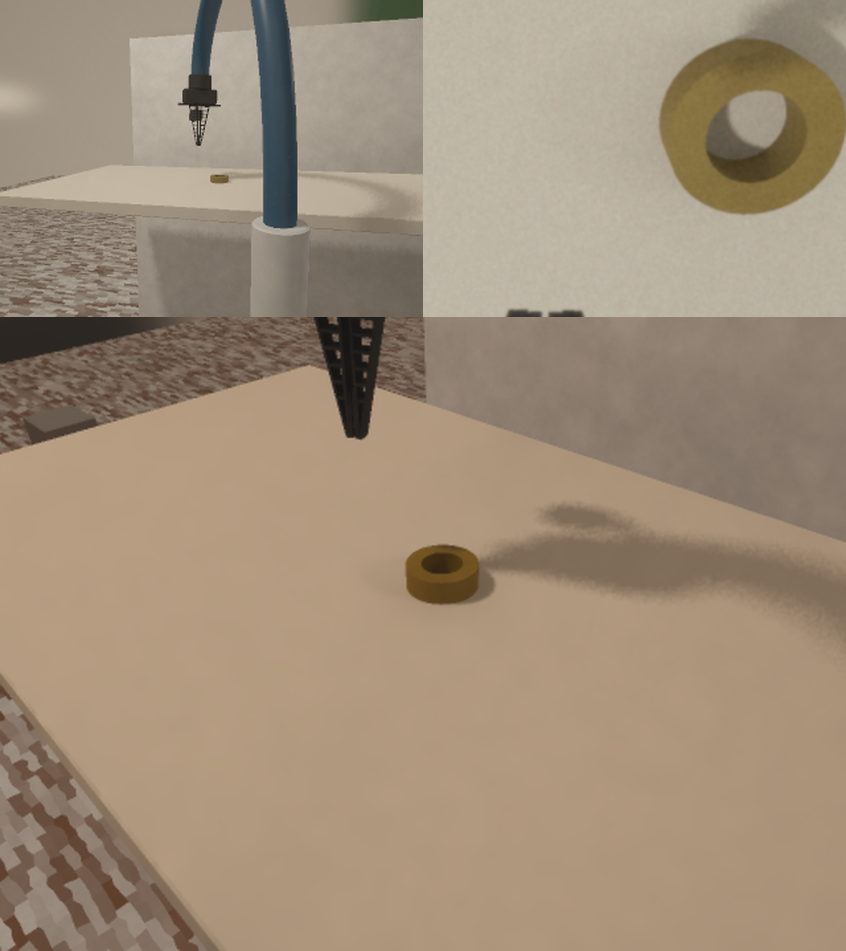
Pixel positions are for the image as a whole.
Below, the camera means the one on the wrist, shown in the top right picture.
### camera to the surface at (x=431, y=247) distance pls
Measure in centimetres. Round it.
I'd estimate 22cm.

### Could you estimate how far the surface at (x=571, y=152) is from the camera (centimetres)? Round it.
I'd say 21cm.

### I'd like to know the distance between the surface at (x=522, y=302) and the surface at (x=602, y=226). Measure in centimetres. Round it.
roughly 5cm

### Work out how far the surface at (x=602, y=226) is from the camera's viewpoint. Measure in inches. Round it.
Roughly 9in from the viewpoint.

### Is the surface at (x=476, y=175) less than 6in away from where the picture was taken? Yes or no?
no

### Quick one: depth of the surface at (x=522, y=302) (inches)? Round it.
9in, roughly.

